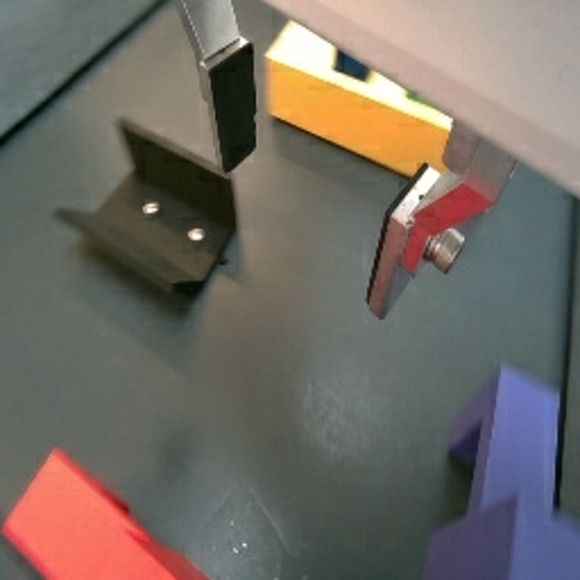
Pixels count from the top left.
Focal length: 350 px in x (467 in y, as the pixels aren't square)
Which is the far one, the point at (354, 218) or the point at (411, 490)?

the point at (354, 218)

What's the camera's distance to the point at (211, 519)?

approximately 22 cm

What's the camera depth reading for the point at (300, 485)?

approximately 23 cm

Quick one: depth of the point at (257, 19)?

approximately 48 cm

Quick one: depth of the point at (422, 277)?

approximately 30 cm

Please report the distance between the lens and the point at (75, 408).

approximately 25 cm

